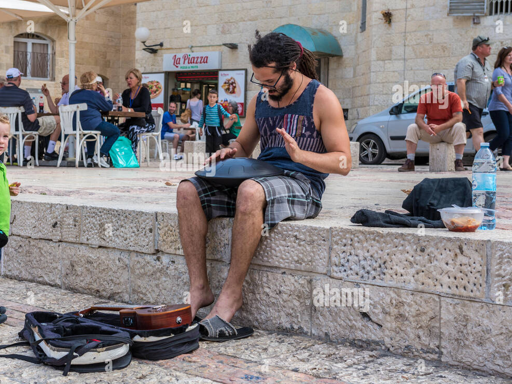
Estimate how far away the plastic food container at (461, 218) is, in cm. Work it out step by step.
Edges: (438, 211), (484, 215)
Actual span ≈ 19.7 cm
Span in the image = √((484 − 438)² + (215 − 211)²) = 46 px
Focal length ≈ 700 px
Distance = focal length × actual span ÷ span in the image = 700 × 19.7 ÷ 46 = 299.8 cm
